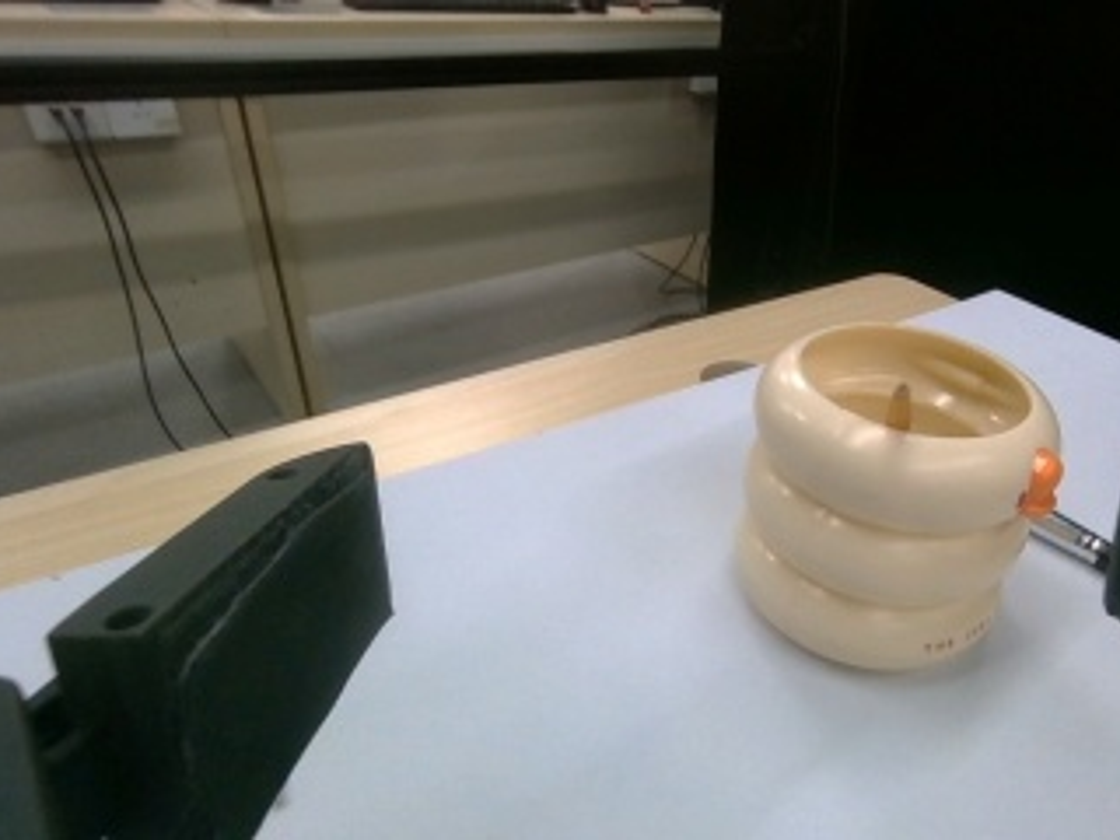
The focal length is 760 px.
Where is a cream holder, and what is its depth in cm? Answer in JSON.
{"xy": [901, 463], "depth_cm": 22.4}
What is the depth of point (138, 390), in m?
1.31
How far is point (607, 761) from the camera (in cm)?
23.7
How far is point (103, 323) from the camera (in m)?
1.19
